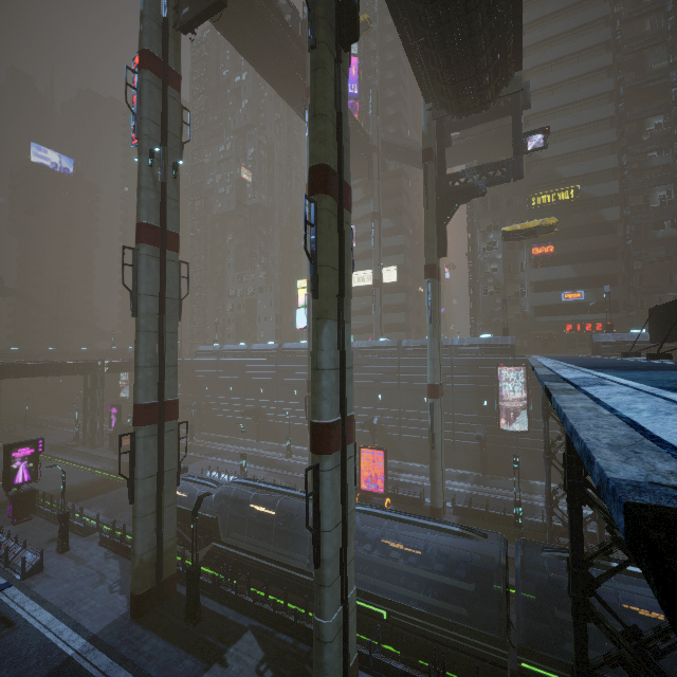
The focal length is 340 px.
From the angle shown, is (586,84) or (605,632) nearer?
(605,632)

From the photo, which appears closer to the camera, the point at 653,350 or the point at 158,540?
the point at 158,540

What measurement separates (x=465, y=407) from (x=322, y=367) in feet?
95.1

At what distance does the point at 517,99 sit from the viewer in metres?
24.2

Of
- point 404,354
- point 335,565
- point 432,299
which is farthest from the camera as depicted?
point 404,354

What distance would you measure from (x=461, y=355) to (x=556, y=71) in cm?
3704

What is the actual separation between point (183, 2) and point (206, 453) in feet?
138

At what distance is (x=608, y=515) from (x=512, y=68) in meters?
24.2

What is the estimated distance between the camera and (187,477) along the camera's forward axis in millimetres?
22359

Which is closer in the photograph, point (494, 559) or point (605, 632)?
point (605, 632)

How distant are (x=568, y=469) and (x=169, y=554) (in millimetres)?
18765

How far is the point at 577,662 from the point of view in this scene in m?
9.07

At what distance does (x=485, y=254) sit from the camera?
4550cm

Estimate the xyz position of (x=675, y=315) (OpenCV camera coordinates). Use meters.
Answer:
(16.48, -1.11, 16.56)

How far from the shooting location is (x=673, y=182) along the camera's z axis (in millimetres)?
36781

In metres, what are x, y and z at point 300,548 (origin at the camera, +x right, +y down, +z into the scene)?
(-2.08, 11.63, 18.75)

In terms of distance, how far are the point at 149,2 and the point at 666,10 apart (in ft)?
175

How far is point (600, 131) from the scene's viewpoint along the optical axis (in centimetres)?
3928

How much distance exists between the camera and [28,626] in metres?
15.8

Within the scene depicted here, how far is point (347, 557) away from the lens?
12477mm

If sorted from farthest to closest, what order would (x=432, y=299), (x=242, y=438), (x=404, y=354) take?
(x=242, y=438) → (x=404, y=354) → (x=432, y=299)

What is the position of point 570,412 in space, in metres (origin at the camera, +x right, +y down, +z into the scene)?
(1.61, 0.51, 2.35)

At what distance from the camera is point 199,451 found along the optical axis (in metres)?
44.3
